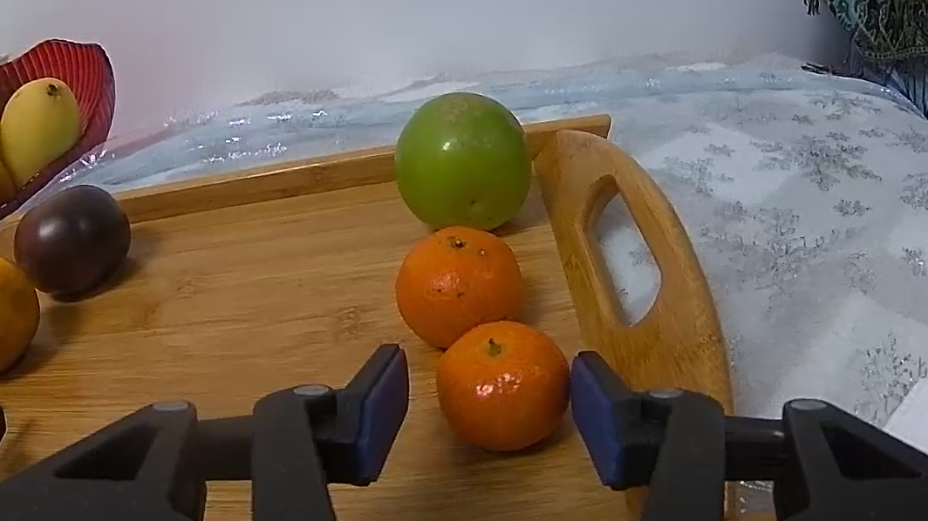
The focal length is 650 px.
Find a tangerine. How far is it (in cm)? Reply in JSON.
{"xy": [501, 381], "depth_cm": 16.1}
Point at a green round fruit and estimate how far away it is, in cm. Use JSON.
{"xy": [462, 149], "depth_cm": 25.1}
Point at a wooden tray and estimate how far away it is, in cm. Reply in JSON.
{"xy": [254, 282], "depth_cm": 26.7}
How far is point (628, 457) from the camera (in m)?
0.094
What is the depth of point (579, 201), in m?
0.266
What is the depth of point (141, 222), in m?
0.337
